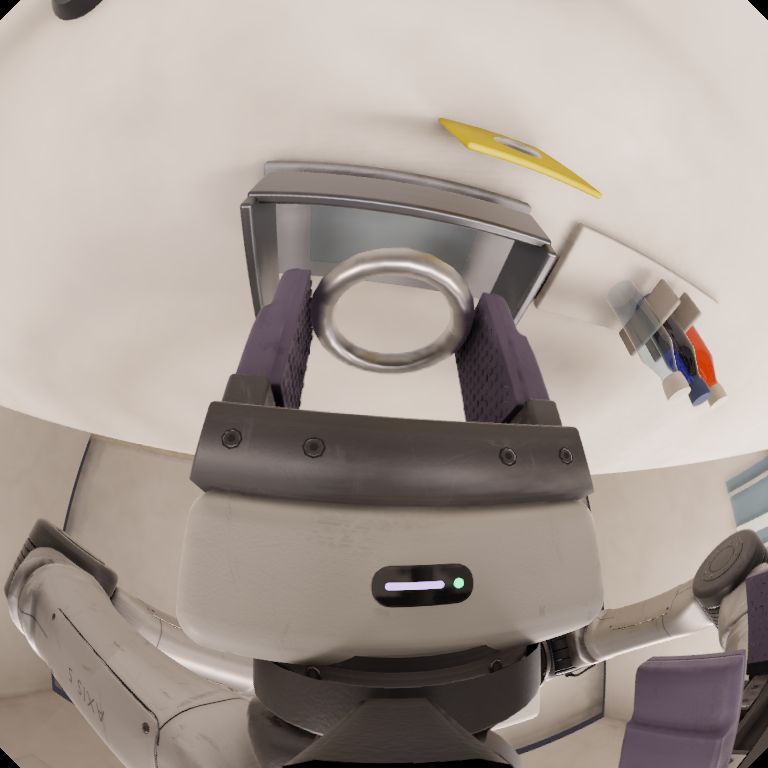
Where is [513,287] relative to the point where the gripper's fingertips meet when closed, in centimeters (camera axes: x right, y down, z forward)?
(6.4, -2.1, 2.2)

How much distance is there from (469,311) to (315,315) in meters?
0.058

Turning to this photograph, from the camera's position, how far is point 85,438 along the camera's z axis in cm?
247.1

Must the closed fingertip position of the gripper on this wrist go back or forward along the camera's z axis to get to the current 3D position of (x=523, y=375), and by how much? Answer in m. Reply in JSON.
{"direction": "back", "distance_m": 0.036}

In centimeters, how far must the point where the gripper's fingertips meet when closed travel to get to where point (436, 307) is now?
11.1

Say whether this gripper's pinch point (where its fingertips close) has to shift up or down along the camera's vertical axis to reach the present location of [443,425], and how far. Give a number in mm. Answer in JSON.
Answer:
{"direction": "down", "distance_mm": 38}

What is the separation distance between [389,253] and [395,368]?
0.058 metres

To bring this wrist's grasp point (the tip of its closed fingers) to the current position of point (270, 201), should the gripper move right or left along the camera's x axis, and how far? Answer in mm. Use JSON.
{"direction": "left", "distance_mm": 49}

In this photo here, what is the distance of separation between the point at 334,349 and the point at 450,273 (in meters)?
0.057

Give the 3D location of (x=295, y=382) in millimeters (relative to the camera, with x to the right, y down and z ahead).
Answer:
(-29, -1, 103)

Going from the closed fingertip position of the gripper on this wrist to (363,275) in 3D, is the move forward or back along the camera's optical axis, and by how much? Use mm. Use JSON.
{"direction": "back", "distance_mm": 27}

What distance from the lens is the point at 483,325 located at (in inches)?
4.53

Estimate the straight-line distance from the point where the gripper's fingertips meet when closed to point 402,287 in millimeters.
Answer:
95

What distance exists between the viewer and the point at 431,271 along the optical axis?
0.329 feet

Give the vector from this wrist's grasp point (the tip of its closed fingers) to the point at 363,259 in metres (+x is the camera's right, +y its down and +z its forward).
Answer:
(-0.010, -0.012, -0.030)

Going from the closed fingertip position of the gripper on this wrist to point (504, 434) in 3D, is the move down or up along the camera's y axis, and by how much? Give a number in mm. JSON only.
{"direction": "down", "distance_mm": 40}

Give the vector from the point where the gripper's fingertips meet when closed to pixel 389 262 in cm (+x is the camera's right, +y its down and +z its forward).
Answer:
(-0.1, -1.1, -3.0)

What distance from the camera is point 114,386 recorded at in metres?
0.317

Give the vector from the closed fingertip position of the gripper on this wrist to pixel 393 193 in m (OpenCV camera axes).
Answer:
(0.001, -0.052, -0.011)

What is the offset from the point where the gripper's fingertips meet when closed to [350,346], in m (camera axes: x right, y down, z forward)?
(-0.018, 0.012, 0.008)
